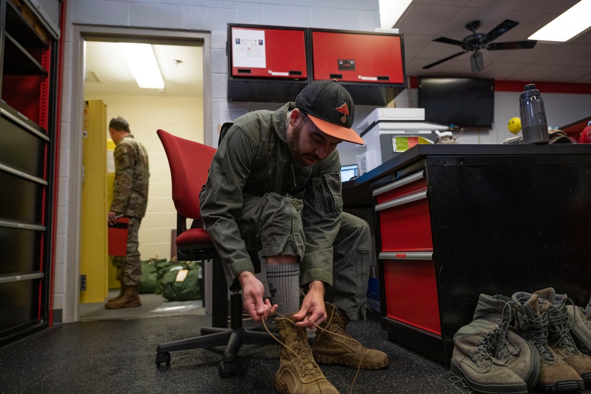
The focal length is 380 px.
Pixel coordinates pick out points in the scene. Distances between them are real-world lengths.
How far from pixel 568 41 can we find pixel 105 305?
227 inches

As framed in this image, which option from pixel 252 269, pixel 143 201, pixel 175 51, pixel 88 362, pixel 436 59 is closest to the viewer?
pixel 252 269

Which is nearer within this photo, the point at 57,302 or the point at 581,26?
the point at 57,302

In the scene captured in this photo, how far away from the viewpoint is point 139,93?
511 cm

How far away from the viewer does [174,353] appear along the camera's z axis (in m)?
1.51

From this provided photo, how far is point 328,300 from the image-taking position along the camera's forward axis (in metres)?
1.28

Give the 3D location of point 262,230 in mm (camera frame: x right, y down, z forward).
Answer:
(-93, 95, 1070)

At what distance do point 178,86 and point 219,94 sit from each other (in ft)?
8.94

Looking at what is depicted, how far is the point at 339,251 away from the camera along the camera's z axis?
4.31ft

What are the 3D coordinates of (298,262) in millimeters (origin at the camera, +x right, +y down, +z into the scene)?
(7, 181, 1046)

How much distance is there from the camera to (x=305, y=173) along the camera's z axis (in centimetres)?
124

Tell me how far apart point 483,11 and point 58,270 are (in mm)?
4509

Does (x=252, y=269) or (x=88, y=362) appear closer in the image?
(x=252, y=269)

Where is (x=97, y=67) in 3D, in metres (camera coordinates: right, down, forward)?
(-2.31, -1.52, 4.41)

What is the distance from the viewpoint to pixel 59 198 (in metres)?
2.36

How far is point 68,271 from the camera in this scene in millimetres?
2336

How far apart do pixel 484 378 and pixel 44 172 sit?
2.43 meters

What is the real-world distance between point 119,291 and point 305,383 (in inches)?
150

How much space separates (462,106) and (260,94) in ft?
12.4

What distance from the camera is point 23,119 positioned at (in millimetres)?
1993

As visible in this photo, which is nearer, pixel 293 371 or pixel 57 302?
pixel 293 371

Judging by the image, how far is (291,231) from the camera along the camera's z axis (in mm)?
1033

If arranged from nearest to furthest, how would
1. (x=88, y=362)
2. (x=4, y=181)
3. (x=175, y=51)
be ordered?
(x=88, y=362) < (x=4, y=181) < (x=175, y=51)
